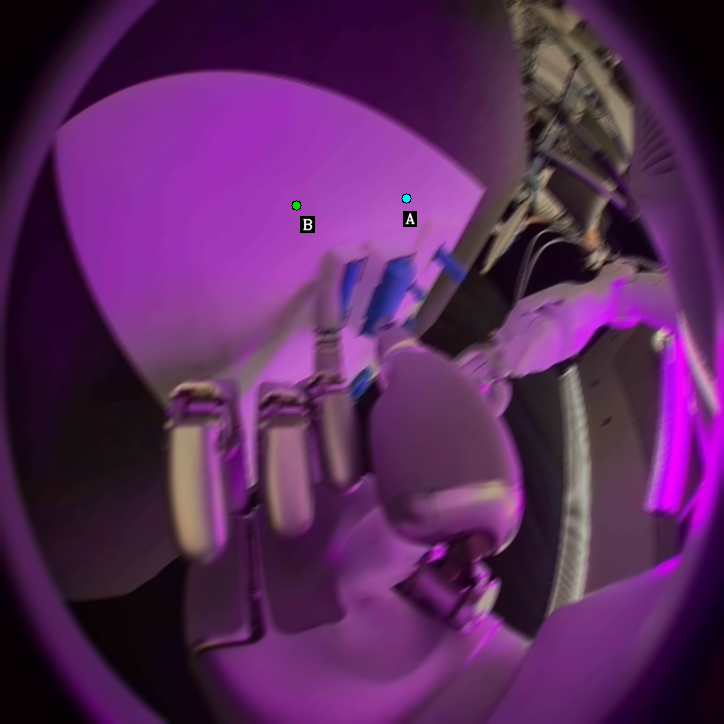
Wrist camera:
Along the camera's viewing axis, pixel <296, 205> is 3.1 in out.
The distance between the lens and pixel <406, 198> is 5.1 in.
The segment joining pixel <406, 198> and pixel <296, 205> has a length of 3.6 in.
